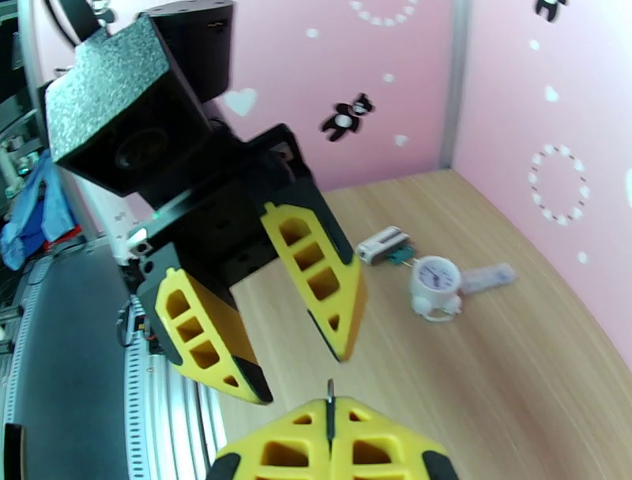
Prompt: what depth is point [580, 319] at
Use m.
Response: That's 0.491 meters.

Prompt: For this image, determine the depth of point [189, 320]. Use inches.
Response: It's roughly 5.0 inches from the lens.

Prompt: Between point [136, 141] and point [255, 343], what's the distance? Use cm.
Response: About 46.6 centimeters.

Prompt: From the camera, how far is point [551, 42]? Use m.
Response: Roughly 0.446 meters from the viewpoint.

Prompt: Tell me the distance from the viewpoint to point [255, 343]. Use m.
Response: Around 0.503 meters.

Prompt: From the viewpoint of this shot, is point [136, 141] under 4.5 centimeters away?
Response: no

